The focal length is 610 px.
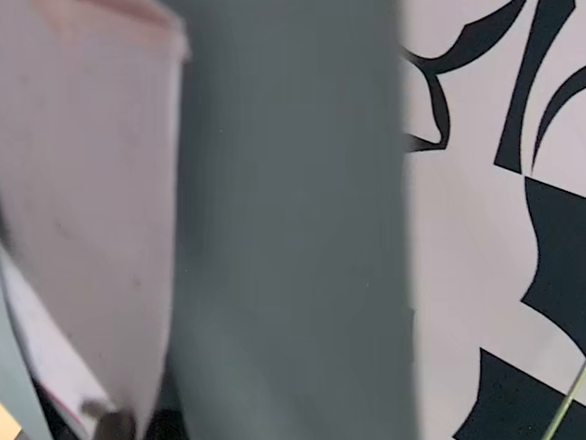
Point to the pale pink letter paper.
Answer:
(83,146)

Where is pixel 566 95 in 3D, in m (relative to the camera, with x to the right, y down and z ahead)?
(0.230, -0.109, 0.606)

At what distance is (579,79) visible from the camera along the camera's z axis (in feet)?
1.965

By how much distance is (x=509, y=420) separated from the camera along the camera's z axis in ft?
2.264

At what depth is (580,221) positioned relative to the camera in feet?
2.044

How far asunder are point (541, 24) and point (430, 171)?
0.163 m

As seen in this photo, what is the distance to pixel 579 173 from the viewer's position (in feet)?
2.017

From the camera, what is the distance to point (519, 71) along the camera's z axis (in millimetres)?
620

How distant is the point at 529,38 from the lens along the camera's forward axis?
0.612 m

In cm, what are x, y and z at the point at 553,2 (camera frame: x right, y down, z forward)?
(22.3, -18.6, 59.5)

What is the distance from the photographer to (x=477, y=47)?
63.4cm

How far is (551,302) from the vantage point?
649mm
